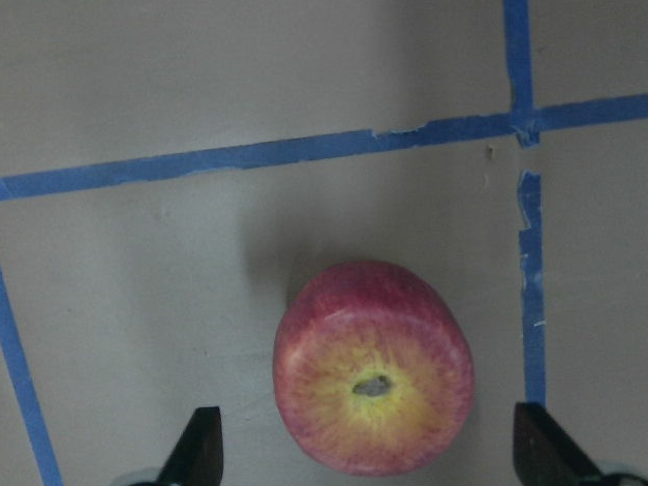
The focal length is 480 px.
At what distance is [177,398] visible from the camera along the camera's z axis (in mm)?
228

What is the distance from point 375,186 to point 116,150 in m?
0.110

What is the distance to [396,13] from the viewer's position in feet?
0.620

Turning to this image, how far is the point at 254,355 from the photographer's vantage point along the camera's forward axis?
0.732ft

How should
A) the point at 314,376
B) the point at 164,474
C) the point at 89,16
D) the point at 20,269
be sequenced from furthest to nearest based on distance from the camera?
1. the point at 20,269
2. the point at 89,16
3. the point at 314,376
4. the point at 164,474

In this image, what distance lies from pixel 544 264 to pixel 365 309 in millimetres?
101

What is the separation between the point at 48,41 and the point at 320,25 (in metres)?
0.109

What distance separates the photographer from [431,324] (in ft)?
0.514

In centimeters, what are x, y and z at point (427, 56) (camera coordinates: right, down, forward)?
(4.1, -7.5, 19.2)

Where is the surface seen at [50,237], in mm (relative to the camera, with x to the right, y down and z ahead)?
(-120, -2, 210)

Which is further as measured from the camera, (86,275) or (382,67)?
(86,275)

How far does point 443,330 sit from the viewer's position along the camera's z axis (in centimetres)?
15.8

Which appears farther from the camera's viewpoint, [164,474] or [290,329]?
[290,329]

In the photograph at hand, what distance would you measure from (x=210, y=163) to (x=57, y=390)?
0.132 metres

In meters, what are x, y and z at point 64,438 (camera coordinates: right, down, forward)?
(-0.127, 0.096, 0.234)

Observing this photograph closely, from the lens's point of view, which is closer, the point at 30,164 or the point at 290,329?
the point at 290,329

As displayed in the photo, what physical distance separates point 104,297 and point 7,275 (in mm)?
44

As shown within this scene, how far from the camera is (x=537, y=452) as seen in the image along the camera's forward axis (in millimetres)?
128

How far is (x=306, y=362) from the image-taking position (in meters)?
0.156

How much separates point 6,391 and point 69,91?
5.68 inches

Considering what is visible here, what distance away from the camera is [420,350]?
6.11 inches

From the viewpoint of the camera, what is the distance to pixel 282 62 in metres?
0.193

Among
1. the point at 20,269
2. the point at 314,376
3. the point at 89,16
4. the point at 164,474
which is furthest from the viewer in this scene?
the point at 20,269
